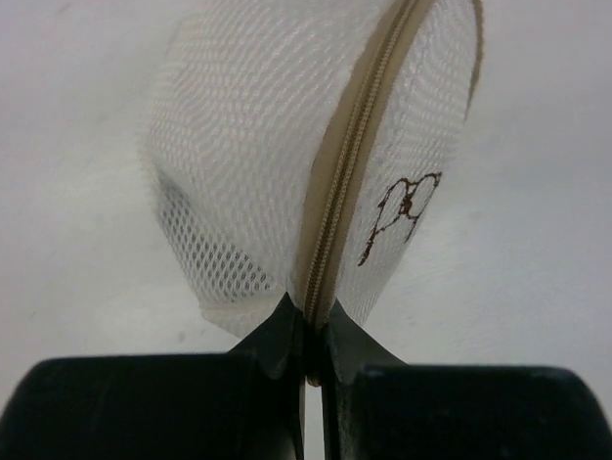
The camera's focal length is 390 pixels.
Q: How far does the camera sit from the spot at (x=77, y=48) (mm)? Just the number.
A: 227
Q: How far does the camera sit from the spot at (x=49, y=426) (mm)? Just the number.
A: 31
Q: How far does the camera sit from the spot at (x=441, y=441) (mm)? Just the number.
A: 29
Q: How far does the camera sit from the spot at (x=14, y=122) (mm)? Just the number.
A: 236
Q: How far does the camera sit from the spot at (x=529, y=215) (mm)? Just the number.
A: 242
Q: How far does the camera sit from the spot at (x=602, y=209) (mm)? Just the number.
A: 241
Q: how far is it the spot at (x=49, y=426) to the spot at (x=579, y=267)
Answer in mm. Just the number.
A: 297
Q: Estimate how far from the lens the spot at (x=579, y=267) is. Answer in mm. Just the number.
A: 249
